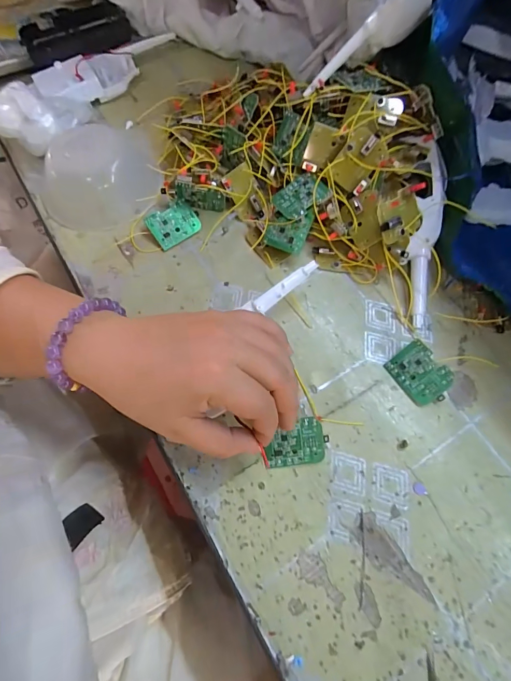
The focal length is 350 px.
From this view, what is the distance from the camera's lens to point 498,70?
31.6 centimetres

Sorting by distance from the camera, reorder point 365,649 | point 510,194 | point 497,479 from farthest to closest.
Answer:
1. point 510,194
2. point 497,479
3. point 365,649

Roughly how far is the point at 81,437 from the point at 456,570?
0.31 m

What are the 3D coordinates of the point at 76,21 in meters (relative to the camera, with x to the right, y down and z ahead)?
(-0.203, -0.362, 0.402)

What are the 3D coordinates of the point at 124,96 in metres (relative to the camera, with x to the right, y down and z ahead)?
(-0.144, -0.269, 0.390)

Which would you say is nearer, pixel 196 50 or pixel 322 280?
pixel 322 280

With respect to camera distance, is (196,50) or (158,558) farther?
(196,50)

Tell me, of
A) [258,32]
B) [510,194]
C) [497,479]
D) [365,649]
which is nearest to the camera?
[365,649]

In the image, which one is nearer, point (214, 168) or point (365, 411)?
point (365, 411)

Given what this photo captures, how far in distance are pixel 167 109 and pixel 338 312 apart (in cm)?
28.3

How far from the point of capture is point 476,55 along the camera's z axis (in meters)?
0.33

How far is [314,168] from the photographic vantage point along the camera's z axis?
11.74 inches

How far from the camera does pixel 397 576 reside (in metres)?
0.23

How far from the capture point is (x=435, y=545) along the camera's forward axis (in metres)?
0.23

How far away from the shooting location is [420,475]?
0.823 feet

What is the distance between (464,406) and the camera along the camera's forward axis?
270 millimetres

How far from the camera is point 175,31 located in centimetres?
41.4

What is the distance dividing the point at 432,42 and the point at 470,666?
0.41 metres

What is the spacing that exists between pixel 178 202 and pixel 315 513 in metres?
0.28

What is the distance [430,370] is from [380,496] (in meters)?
0.10

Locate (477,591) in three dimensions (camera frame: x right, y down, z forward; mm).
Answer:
(142, 161, 226)

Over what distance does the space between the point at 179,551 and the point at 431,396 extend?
271mm

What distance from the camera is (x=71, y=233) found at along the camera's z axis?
320 millimetres
